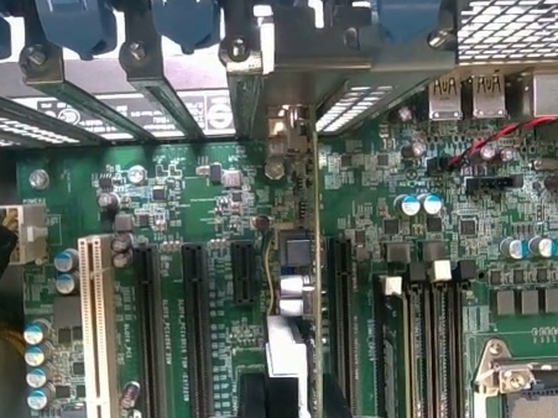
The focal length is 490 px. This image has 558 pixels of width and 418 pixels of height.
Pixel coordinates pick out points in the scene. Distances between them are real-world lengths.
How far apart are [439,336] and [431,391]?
0.077 ft

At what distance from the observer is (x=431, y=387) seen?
21.0 centimetres

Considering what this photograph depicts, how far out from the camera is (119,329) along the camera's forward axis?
20.5cm

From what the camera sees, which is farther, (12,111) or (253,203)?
(253,203)

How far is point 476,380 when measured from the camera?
214 millimetres

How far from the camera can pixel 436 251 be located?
0.689 ft

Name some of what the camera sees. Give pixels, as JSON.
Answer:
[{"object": "gpu", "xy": [288, 354]}]

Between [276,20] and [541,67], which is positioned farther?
[541,67]

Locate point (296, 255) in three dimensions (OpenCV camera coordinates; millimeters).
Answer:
(5, 14, 152)

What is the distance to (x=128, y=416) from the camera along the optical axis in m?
0.205

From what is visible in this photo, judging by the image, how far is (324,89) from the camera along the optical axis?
0.391 ft

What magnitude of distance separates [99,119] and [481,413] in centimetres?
19.7

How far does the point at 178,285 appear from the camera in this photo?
0.675ft

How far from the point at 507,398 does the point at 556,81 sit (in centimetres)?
13.3

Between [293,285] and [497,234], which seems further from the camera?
[497,234]

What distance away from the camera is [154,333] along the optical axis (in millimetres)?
204

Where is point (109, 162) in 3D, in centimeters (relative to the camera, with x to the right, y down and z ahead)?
(-7.2, -2.0, 20.2)

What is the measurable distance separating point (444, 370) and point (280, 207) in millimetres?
99
